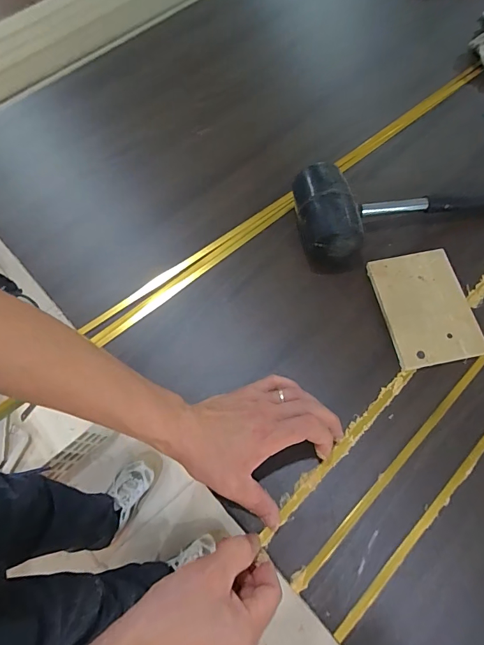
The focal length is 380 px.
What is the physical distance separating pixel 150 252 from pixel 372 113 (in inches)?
16.01

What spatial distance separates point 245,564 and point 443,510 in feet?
0.654

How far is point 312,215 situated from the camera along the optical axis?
433 millimetres

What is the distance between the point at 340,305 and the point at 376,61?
46.8 cm

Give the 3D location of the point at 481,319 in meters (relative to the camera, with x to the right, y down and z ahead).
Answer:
(0.285, -0.004, 0.438)

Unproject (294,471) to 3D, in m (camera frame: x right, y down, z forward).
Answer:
(0.055, 0.152, 0.388)

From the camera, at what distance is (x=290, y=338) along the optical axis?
0.449 metres

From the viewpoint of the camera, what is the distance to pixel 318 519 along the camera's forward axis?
370 millimetres

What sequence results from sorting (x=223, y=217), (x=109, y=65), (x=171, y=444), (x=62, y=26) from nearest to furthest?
(x=171, y=444), (x=223, y=217), (x=109, y=65), (x=62, y=26)

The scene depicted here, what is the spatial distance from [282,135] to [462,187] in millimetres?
265

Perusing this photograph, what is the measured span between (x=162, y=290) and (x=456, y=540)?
0.409m

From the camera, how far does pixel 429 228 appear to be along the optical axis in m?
0.483

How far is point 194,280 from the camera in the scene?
0.482 metres

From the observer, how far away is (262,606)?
308 millimetres

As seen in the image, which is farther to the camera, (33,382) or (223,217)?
(223,217)

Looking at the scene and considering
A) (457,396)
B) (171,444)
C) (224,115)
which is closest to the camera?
(171,444)

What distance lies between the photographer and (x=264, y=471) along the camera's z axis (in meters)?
0.390

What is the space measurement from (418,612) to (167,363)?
33.6 cm

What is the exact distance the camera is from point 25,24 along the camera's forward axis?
1.277 meters

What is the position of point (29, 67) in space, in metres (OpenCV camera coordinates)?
(-0.712, -0.862, 1.292)

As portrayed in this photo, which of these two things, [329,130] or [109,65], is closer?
[329,130]

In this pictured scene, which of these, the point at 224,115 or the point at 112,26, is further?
the point at 112,26

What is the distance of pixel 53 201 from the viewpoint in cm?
54.4
